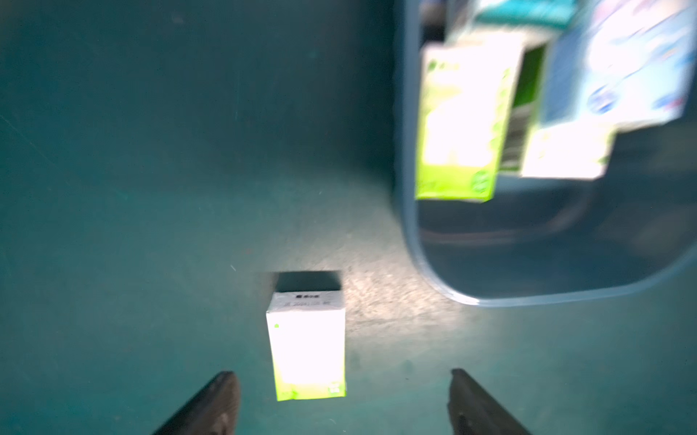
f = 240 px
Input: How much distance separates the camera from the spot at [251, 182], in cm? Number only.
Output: 16.5
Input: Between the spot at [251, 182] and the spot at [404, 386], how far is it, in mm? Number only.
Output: 212
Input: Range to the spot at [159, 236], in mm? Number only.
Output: 172
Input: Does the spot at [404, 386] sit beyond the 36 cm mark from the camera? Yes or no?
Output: No.
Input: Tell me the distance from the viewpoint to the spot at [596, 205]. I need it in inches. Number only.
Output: 6.8
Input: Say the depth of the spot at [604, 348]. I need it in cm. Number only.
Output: 22.7
